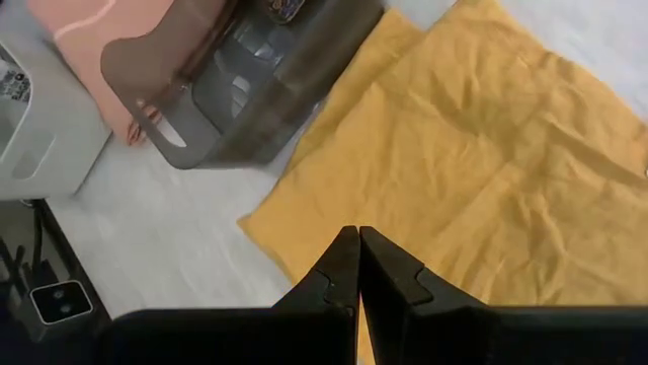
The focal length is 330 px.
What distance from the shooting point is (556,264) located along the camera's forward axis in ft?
0.64

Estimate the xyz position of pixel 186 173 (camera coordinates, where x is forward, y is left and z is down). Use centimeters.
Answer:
(31.9, 13.8, -1.0)

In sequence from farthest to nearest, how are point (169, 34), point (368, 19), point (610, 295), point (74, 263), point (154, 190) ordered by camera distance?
1. point (74, 263)
2. point (154, 190)
3. point (169, 34)
4. point (368, 19)
5. point (610, 295)

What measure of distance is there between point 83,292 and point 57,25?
28.7 centimetres

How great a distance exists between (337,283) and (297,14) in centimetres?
27.5

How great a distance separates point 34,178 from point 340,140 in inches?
12.22

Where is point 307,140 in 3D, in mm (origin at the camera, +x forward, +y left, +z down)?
(257, 17, -34)

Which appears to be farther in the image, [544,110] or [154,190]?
[154,190]

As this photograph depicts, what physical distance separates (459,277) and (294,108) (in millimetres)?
164

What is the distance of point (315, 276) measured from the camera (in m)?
0.07

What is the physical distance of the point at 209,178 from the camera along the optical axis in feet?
1.01

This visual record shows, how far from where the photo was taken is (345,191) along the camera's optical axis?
0.25 metres

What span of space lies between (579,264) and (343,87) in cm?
19.0

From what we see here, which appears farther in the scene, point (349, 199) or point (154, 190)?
point (154, 190)

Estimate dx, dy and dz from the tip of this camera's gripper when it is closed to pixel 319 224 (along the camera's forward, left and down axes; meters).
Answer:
(0.139, 0.018, 0.012)

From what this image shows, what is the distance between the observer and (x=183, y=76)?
31.4 cm

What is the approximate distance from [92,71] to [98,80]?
13 mm

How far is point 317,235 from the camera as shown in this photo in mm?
248

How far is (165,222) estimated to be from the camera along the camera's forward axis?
0.33 metres

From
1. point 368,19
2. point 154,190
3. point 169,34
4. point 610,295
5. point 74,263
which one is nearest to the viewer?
point 610,295

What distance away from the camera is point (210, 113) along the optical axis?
309 millimetres

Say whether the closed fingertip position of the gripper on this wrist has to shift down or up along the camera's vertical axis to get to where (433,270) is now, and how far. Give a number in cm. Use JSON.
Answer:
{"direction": "down", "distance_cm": 4.1}

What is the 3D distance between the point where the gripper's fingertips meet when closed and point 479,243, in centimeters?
14.0

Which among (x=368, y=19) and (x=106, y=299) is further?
(x=106, y=299)

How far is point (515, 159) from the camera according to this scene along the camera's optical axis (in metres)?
0.21

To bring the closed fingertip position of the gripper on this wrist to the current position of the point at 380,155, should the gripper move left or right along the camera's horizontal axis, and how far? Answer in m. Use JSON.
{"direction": "right", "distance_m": 0.027}

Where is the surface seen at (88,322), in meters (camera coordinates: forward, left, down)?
(0.334, 0.247, 0.142)
